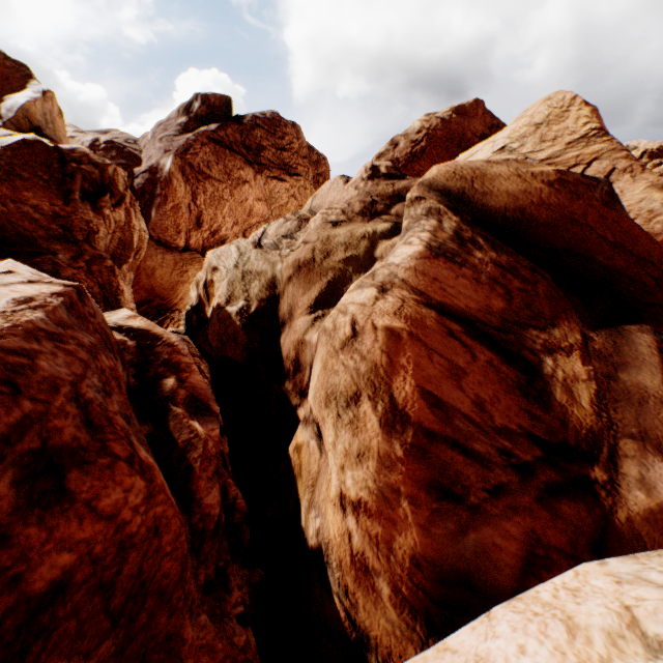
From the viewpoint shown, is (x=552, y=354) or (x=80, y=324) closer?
(x=80, y=324)

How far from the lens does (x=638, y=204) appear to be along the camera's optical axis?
1068 inches

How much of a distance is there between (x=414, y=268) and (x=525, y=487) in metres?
3.87

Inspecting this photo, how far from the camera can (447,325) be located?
5.67m

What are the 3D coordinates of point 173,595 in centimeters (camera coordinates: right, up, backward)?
(-149, -248, -312)

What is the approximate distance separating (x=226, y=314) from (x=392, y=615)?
7773 millimetres

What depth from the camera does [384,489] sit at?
14.3 ft

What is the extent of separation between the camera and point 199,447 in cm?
447

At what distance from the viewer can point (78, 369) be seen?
2629 millimetres

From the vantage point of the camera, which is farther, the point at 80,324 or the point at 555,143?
the point at 555,143

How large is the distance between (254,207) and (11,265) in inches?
1088

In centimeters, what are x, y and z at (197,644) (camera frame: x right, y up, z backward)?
(-137, -321, -339)

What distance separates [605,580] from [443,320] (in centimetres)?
372

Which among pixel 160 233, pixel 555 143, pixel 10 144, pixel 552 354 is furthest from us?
pixel 555 143

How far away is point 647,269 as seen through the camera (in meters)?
6.93

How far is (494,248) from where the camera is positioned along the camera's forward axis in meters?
6.93

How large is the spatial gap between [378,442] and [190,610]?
2.77 m

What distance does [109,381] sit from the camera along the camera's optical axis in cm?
312

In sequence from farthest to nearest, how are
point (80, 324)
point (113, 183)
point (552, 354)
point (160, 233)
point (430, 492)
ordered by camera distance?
point (160, 233), point (113, 183), point (552, 354), point (430, 492), point (80, 324)

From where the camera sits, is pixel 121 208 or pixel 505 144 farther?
pixel 505 144

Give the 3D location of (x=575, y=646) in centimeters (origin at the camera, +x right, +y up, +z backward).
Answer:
(170, -220, -231)

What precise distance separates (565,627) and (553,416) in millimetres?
3739

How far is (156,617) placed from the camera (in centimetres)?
293
